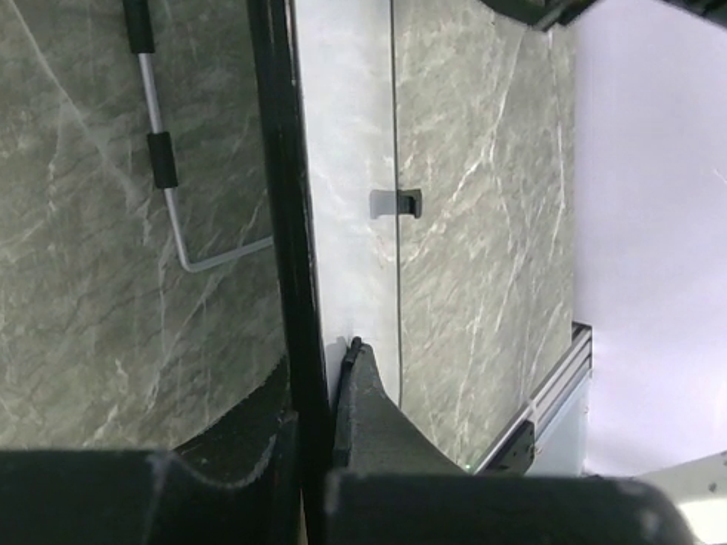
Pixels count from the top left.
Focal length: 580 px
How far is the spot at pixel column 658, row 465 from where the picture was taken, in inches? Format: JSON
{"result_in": 33.4}
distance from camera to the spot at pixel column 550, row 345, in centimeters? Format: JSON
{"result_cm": 71.6}
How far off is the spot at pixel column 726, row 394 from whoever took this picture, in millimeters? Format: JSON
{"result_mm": 730}
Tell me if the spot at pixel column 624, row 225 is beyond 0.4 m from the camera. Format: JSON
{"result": true}
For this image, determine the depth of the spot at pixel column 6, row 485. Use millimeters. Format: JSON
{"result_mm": 31}
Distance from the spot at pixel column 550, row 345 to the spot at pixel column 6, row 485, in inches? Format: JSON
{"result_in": 28.9}
